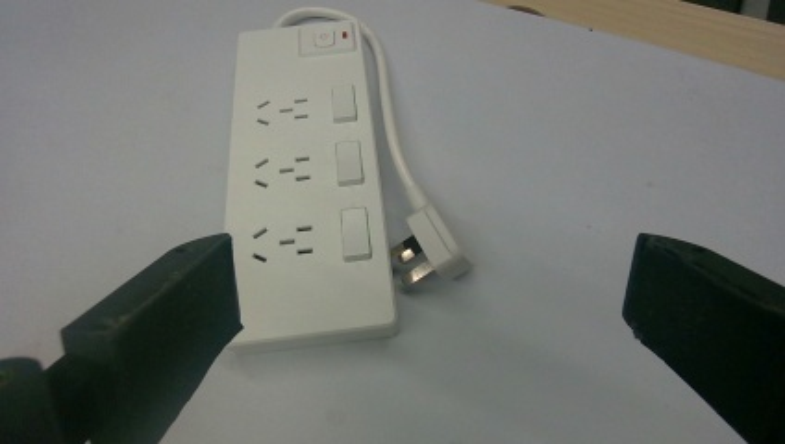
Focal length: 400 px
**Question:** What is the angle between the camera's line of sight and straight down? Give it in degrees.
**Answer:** 25

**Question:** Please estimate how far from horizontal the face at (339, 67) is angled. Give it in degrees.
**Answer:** 2

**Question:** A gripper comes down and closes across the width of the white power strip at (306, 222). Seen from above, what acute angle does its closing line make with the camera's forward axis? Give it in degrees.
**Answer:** 83

